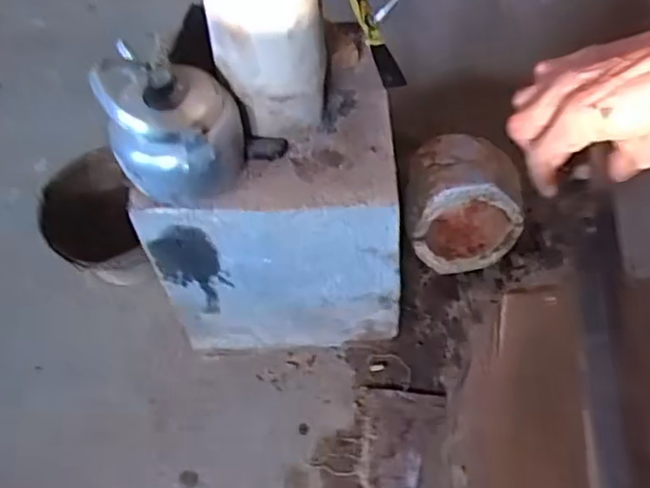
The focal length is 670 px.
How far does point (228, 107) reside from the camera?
0.795 metres

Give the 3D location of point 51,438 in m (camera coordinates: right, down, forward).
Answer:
(-0.445, 0.317, 1.090)

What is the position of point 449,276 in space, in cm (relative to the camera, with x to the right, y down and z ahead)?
(23.0, 6.1, 124.0)

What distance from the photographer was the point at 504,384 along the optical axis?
53.5 cm

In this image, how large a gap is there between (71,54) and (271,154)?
124.7 centimetres

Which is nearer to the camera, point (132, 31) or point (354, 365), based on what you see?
point (354, 365)

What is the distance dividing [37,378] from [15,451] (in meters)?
0.120

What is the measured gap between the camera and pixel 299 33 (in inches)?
30.26

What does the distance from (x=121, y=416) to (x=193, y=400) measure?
119 millimetres

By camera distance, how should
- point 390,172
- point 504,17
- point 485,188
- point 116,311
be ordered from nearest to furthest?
point 390,172 → point 485,188 → point 116,311 → point 504,17

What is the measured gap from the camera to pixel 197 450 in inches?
42.93

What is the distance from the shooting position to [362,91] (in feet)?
3.101

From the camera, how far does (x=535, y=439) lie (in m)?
0.508

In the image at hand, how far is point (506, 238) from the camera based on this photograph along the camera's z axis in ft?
3.868

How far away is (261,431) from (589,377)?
787 mm

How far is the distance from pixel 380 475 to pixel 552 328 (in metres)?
0.594

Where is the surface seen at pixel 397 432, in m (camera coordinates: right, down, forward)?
(0.118, 0.307, 1.088)

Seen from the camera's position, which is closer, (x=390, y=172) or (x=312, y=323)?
(x=390, y=172)

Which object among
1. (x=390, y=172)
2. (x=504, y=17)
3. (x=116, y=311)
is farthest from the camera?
(x=504, y=17)

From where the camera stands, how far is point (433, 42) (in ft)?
5.785

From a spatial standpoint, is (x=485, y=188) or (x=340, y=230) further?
(x=485, y=188)

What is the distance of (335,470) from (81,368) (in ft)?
1.525

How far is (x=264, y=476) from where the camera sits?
1.066m
